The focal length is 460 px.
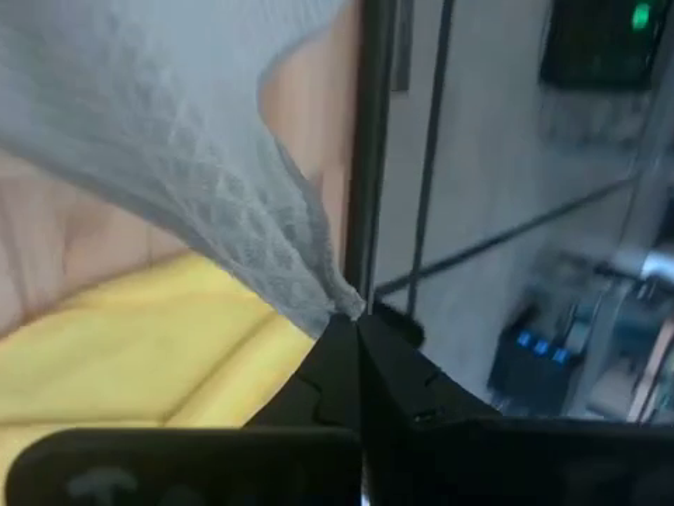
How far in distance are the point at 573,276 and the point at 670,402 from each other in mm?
1011

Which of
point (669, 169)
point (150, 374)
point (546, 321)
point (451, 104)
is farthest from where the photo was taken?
point (546, 321)

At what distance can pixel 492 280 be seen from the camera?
9.238 ft

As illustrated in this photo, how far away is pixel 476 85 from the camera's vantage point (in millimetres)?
2019

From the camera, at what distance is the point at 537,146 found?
105.10 inches

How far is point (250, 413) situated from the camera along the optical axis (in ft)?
1.142

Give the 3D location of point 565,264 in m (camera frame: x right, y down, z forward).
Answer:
(1.789, 0.095, 3.722)

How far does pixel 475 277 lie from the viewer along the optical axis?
263.6 centimetres

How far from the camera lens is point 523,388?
320.3cm

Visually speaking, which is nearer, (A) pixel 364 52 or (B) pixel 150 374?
(B) pixel 150 374

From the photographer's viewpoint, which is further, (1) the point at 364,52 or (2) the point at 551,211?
(2) the point at 551,211

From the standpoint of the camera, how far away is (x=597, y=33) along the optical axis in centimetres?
221.0

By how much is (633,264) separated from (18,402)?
185.03 inches

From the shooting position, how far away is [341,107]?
343mm

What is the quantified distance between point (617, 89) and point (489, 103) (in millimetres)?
656

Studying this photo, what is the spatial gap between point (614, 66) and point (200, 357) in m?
2.534

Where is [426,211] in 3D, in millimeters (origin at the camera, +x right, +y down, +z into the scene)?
(387, -182, 2044)
